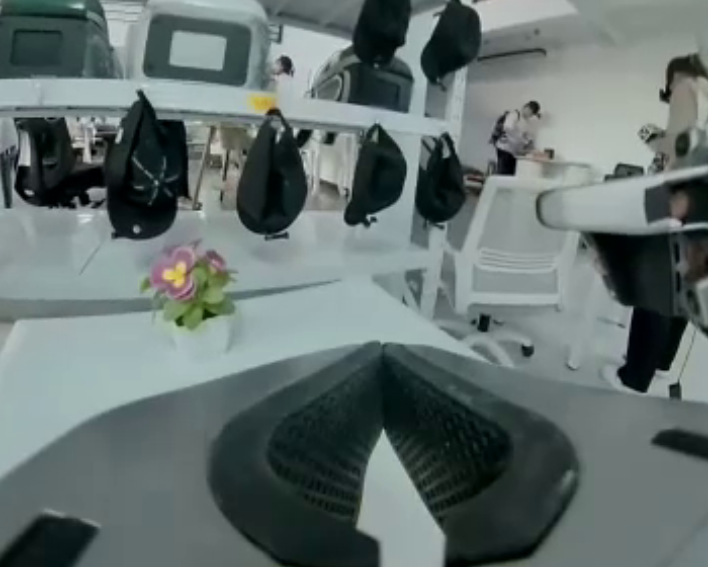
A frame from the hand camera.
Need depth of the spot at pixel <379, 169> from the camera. 25.9 in
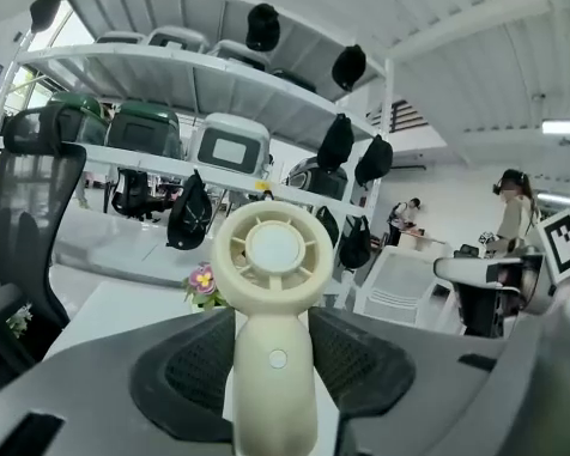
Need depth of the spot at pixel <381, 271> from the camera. 37.8 in
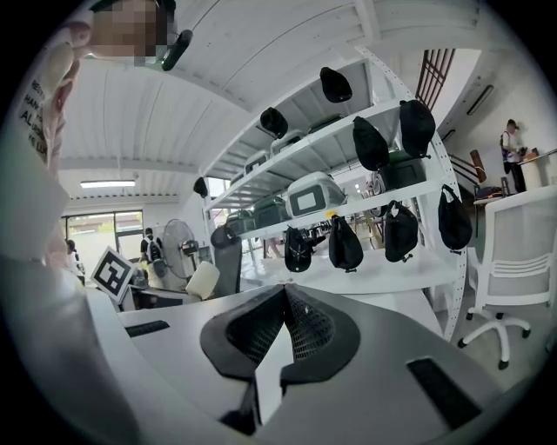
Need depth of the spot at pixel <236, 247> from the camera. 34.6 in
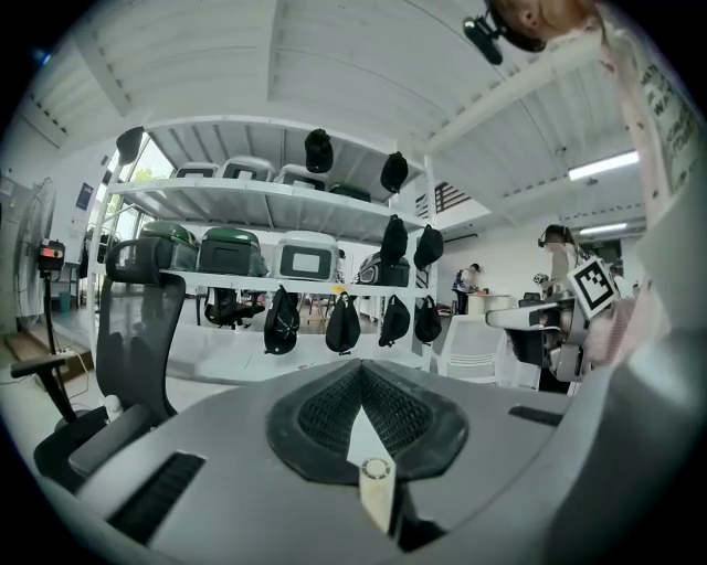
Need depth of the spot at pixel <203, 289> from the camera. 63.0 in
